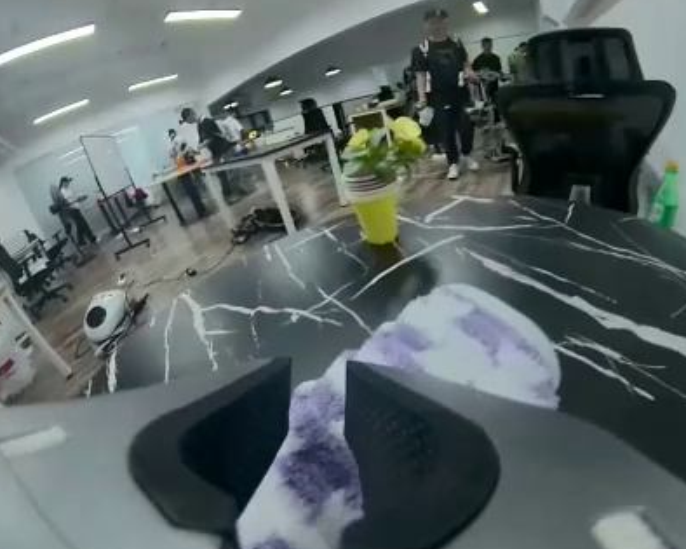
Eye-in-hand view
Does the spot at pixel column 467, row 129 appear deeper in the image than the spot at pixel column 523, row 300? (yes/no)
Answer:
Yes
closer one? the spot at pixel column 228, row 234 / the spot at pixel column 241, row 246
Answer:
The spot at pixel column 241, row 246
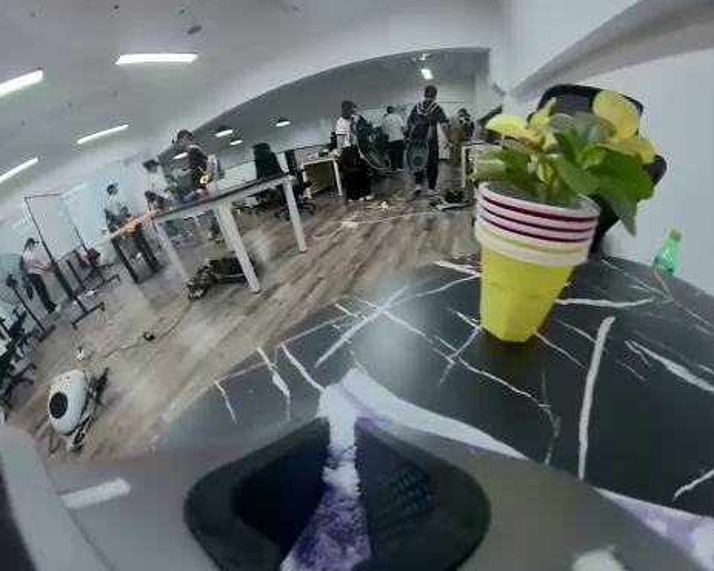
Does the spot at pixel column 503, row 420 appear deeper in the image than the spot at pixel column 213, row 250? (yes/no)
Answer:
No
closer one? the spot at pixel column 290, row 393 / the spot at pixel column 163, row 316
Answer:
The spot at pixel column 290, row 393
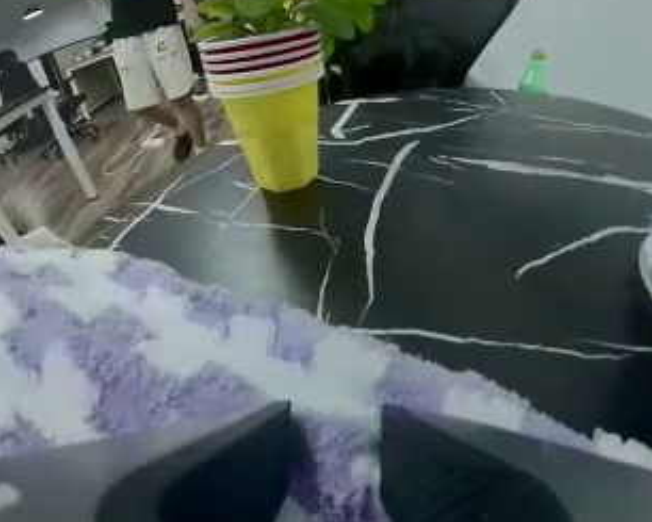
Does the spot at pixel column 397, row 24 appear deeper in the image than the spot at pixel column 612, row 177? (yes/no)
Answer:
Yes
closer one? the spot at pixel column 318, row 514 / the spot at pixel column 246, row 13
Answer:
The spot at pixel column 318, row 514
